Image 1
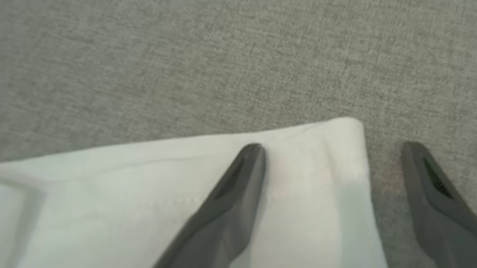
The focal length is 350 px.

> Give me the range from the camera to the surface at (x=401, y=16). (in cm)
11.0 cm
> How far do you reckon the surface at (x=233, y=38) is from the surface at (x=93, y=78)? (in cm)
5.1 cm
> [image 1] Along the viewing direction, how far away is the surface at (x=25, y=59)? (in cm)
14.4 cm
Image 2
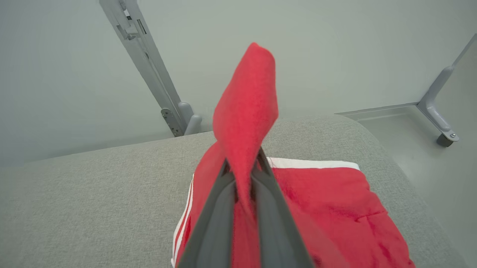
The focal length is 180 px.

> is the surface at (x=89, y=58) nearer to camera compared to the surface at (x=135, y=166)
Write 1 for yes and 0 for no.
0
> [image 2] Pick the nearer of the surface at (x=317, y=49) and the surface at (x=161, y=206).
The surface at (x=161, y=206)
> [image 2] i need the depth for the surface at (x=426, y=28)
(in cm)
54.0 cm
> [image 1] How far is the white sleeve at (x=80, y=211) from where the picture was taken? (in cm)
11.7 cm
